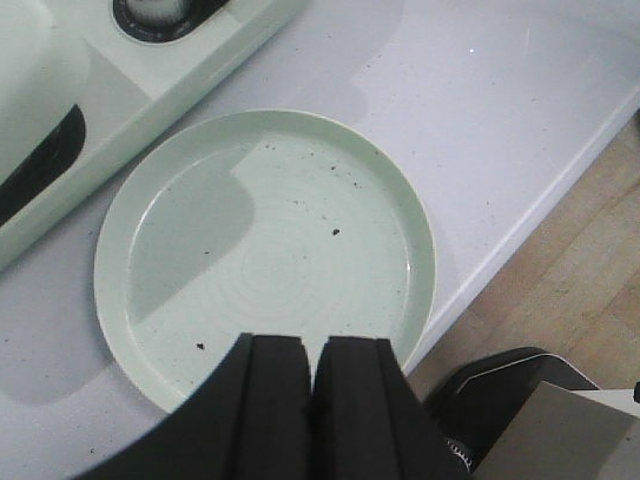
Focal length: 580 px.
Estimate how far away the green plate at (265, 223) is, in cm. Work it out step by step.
Actual size ≈ 18.4 cm
Opposite edges: (94, 283), (426, 218)
Apparent size = sqrt((426 - 94)^2 + (283 - 218)^2) = 338 px
Distance from the camera = focal length * actual size / apparent size = 580 * 18.4 / 338 = 31.6 cm
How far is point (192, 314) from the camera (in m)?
0.319
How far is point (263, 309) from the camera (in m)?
0.321
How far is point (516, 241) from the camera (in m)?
0.341
